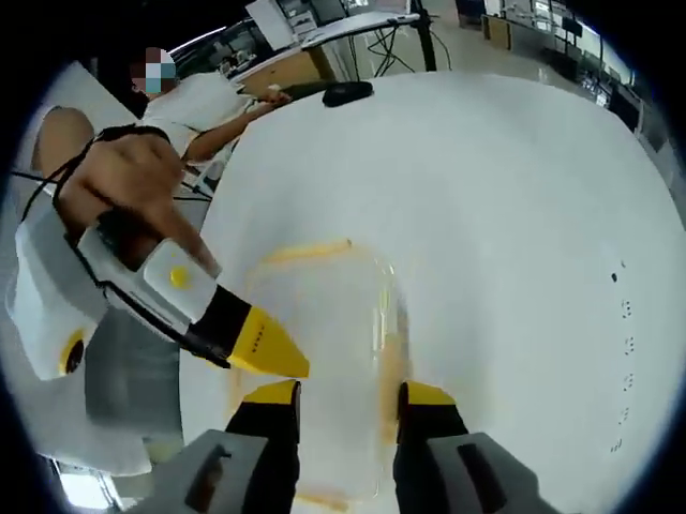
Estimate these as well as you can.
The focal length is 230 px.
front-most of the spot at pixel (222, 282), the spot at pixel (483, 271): the spot at pixel (483, 271)
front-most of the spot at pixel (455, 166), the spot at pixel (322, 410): the spot at pixel (322, 410)
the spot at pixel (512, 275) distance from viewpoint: 16.7 centimeters
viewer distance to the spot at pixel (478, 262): 18.2 centimeters
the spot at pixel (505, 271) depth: 17.1 centimeters
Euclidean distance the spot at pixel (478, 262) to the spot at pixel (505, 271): 2.9 centimeters
